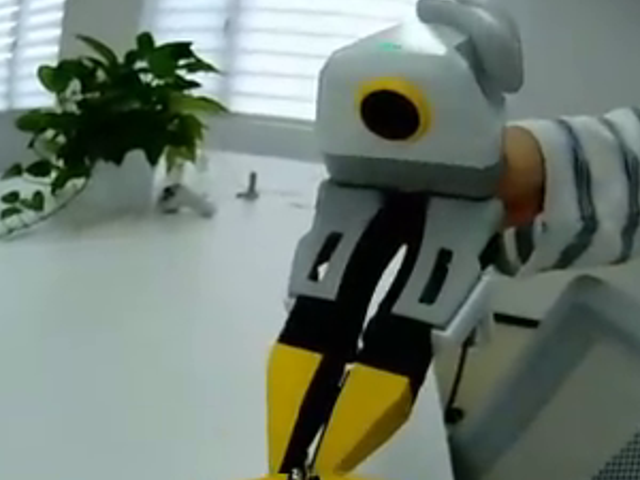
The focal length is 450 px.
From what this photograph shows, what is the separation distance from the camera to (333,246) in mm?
192

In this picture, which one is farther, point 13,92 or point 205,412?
point 13,92

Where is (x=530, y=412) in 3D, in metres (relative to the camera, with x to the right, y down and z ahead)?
(0.153, 0.120, 0.282)

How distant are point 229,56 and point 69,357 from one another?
2.34m

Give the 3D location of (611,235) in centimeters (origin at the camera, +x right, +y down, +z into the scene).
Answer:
(17.9, -0.6, 23.8)

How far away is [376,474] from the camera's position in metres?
0.28

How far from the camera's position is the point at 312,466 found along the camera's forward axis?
0.436 ft

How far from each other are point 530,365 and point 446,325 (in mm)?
184

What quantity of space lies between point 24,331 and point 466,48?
17.21 inches

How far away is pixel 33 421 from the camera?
26.0 centimetres

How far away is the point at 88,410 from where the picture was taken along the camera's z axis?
28.9 centimetres

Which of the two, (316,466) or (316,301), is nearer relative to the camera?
(316,466)

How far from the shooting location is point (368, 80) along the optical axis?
0.506 feet

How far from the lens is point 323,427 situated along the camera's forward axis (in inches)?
5.65

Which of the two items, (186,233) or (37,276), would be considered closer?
(37,276)

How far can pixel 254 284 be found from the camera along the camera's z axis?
1.871 feet

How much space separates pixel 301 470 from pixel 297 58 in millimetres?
2454

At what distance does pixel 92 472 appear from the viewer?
23.2 centimetres

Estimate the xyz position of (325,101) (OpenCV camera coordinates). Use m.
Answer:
(0.002, -0.054, 0.170)

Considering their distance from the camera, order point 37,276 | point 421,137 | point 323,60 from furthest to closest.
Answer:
1. point 323,60
2. point 37,276
3. point 421,137

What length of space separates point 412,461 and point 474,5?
0.938ft

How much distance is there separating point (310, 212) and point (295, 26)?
170.5 cm

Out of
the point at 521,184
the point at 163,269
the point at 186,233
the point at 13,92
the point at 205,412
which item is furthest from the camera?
the point at 13,92
